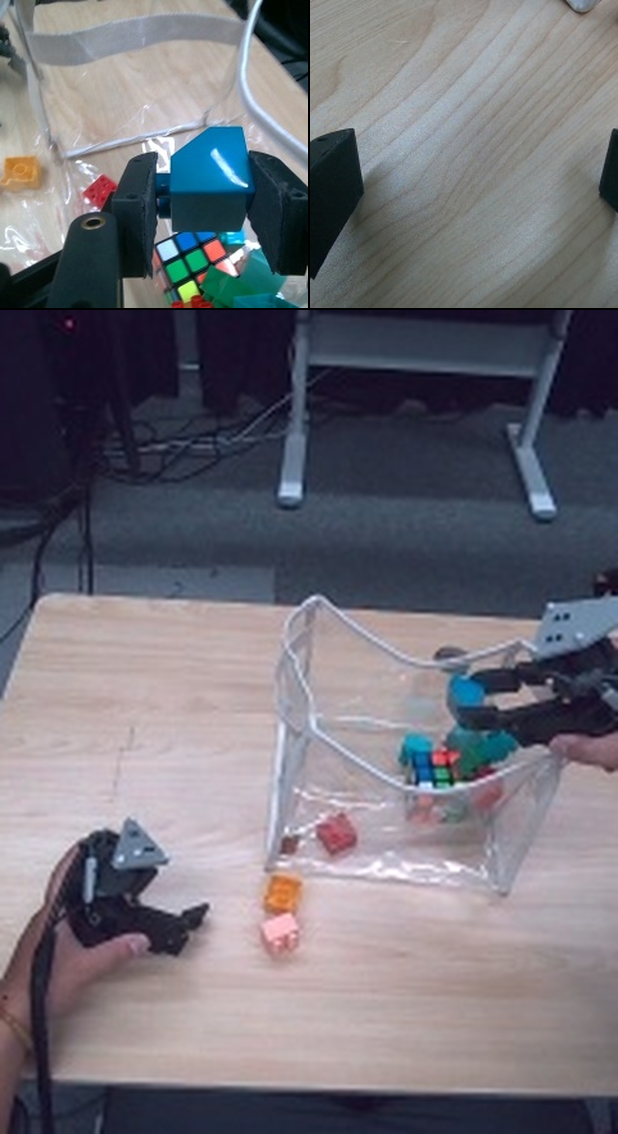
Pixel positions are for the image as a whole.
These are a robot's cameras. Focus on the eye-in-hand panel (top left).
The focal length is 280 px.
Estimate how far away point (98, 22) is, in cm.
47.5
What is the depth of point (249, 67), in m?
0.470
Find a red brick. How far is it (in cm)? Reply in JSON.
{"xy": [99, 190], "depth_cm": 29.5}
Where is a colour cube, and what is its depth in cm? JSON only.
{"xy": [186, 256], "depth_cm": 23.4}
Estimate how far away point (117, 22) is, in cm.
21.2
